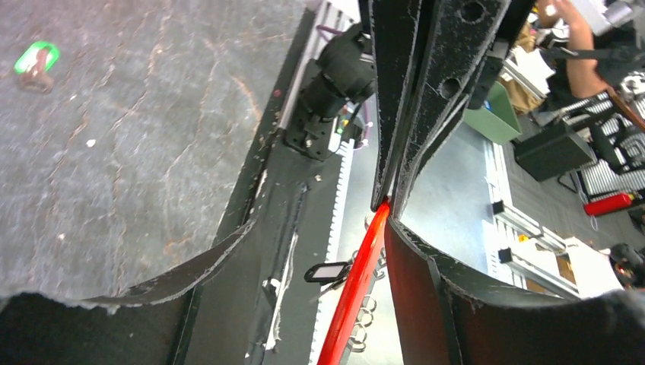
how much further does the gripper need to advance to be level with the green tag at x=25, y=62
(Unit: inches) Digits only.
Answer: 8.7
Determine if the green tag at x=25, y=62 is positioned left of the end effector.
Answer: yes
